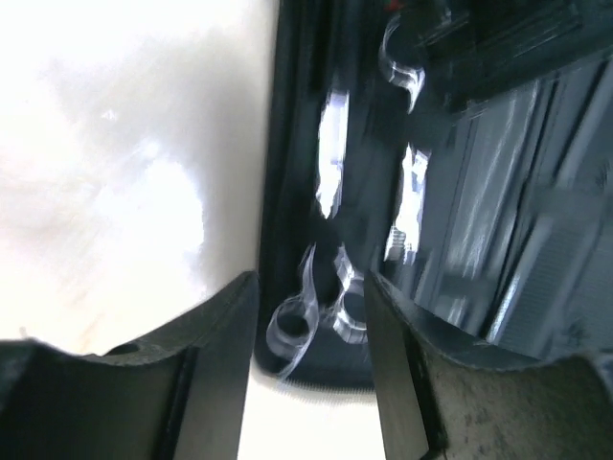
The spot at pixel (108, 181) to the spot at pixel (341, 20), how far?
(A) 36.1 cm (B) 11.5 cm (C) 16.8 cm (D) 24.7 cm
(B)
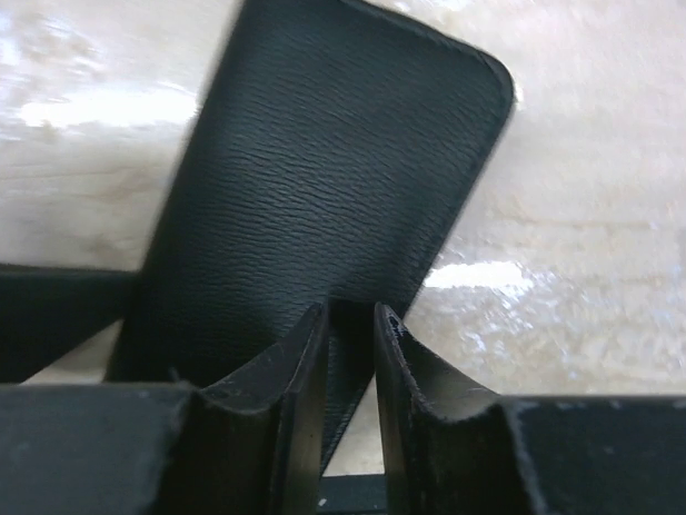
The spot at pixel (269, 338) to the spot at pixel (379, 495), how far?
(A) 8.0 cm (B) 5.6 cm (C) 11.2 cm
(C)
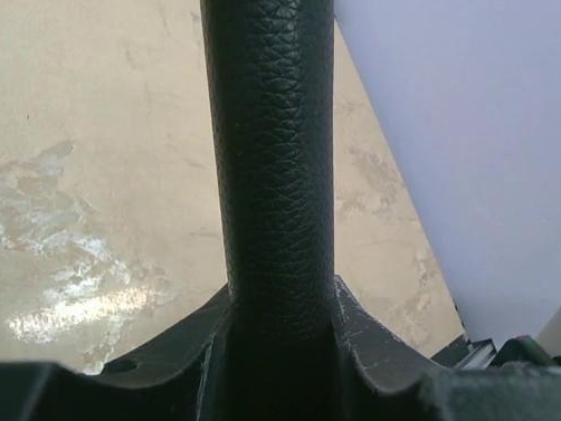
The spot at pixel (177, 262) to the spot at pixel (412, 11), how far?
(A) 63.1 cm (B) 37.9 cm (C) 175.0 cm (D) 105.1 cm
(A)
